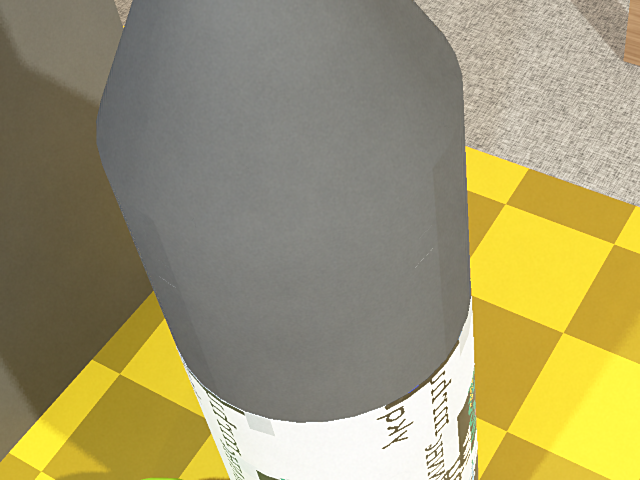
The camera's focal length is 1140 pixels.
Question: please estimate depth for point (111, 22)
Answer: 17 in.

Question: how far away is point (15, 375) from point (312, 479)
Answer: 8 in.

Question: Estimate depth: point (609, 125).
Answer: 67 in.

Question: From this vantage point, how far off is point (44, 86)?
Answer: 17 in.

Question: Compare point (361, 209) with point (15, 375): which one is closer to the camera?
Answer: Point (361, 209).

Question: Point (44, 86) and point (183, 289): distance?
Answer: 7 in.

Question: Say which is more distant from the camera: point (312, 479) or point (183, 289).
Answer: Point (312, 479).

